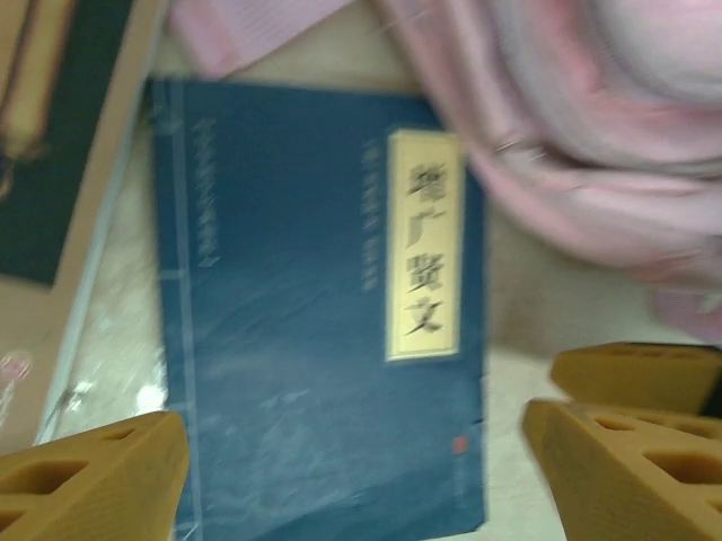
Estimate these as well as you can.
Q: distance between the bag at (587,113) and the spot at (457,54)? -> About 0.049 m
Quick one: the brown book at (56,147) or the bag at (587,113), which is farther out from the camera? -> The bag
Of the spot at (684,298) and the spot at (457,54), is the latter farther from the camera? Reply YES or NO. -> NO
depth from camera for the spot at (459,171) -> About 0.180 m
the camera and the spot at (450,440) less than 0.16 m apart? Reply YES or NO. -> NO
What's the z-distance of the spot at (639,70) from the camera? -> About 0.148 m
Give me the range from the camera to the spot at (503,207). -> About 0.205 m
